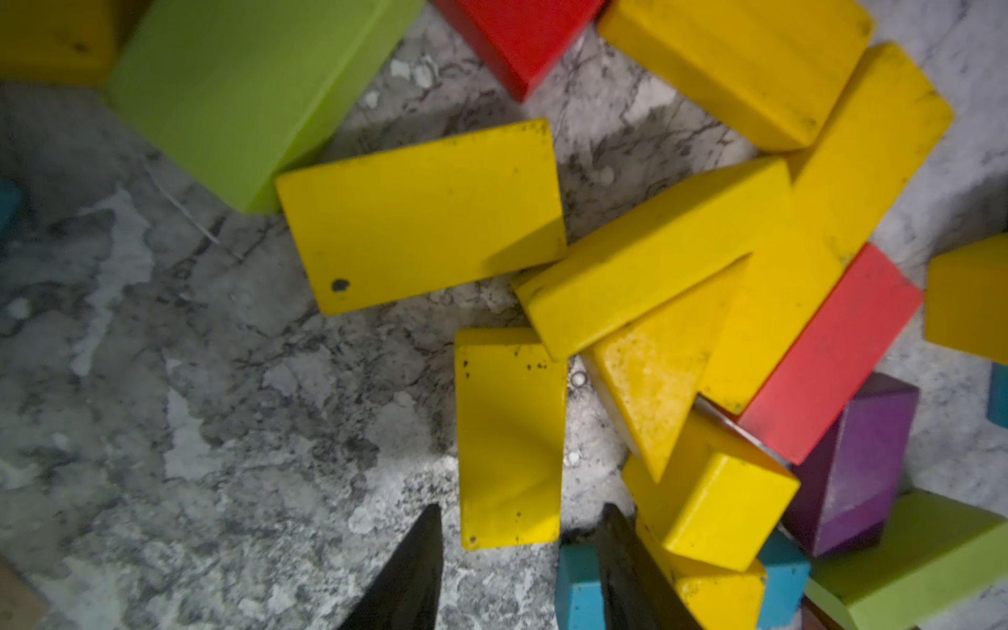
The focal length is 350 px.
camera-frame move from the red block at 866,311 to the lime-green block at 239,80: 150 mm to the left, 40 mm up and 33 mm back
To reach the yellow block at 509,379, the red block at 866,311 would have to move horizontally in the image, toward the left.
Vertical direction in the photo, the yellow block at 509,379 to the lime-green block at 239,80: up.
